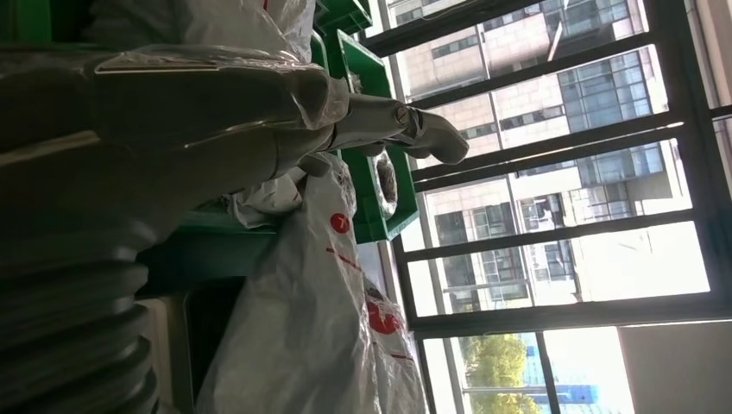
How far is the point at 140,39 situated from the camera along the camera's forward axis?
0.280m

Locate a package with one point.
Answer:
(318, 319)

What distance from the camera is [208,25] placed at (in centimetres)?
24.3

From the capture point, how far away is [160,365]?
0.244 m
